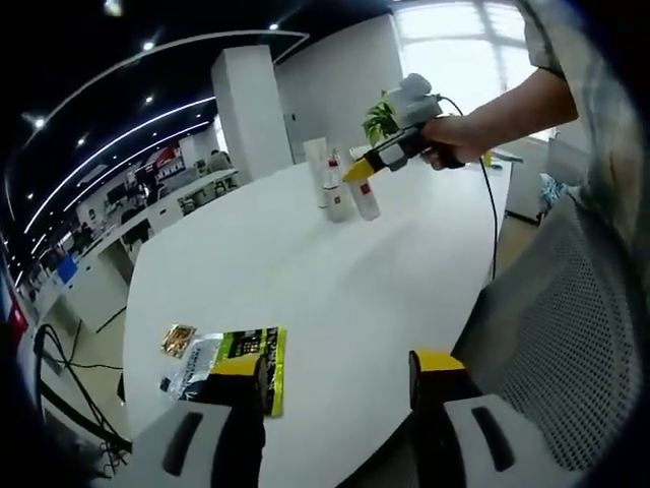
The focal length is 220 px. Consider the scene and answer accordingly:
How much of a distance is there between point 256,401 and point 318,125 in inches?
135.46

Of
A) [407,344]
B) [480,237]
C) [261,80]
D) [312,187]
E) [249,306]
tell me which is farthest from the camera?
[261,80]

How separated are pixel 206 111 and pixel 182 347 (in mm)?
6134

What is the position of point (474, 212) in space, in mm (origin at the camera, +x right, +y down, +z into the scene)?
(312, -96, 398)

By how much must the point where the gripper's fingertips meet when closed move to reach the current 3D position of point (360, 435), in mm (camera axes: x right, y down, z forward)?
(24, 99, 8)

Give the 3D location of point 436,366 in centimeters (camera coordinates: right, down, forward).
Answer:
(4.9, 5.3, 8.5)

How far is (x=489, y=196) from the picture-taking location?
46.4 centimetres

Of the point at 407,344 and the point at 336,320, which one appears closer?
the point at 407,344

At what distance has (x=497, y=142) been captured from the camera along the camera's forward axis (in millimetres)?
210

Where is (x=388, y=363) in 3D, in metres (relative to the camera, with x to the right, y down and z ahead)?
(0.052, 0.104, 0.187)

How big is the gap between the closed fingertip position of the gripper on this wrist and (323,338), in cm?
11.0

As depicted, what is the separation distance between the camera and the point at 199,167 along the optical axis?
3.419 metres

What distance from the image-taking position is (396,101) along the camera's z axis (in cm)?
24.1

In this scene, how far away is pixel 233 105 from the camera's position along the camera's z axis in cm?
198.3

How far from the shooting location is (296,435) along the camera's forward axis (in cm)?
13.7

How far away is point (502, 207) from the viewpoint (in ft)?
1.324

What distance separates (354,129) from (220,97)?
198.3 centimetres

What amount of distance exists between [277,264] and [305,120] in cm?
339.7

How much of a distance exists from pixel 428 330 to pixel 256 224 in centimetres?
47.5

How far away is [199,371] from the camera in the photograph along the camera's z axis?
19.7 cm

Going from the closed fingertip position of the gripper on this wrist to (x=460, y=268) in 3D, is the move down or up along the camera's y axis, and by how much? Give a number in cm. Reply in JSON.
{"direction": "up", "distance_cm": 3.2}

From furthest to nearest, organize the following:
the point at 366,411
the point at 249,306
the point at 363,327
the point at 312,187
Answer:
the point at 312,187, the point at 249,306, the point at 363,327, the point at 366,411

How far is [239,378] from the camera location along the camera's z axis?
0.261 ft

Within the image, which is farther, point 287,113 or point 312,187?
point 287,113

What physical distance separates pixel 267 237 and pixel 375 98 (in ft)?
8.443

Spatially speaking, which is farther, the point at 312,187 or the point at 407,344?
the point at 312,187

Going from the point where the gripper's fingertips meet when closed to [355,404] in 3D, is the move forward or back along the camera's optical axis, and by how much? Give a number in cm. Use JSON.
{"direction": "forward", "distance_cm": 3.4}
